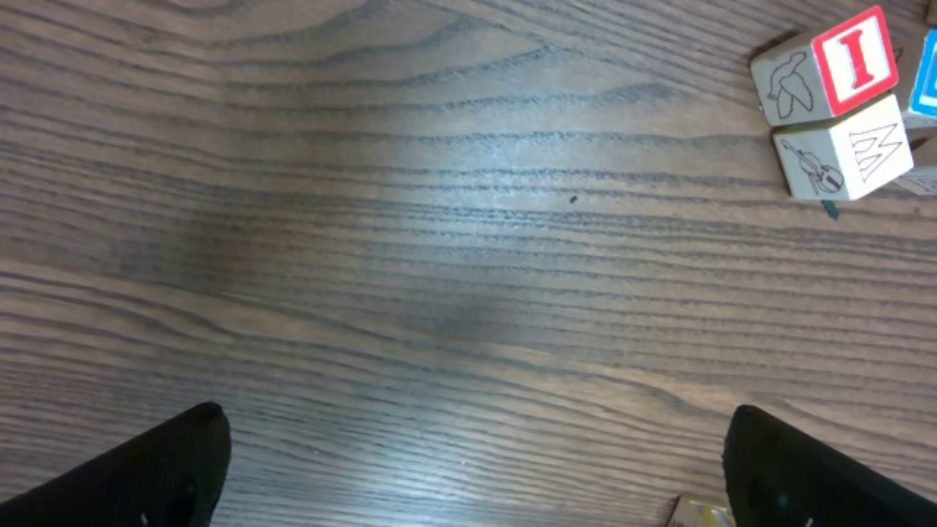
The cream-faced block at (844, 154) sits 18 cm from the camera.
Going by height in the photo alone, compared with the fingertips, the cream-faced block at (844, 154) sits higher.
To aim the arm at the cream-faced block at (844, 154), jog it 14 cm to the right and 3 cm up.
